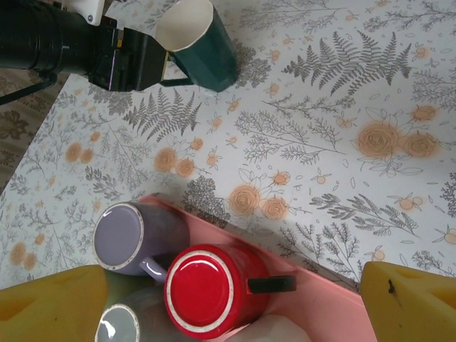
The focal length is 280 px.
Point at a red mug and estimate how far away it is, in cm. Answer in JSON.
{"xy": [219, 285], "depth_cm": 24.7}
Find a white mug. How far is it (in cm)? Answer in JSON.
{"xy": [138, 318], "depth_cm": 24.9}
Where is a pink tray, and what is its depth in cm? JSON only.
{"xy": [326, 310], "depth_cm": 28.1}
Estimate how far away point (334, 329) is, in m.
0.273
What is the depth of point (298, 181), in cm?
33.8
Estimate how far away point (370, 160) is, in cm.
31.4
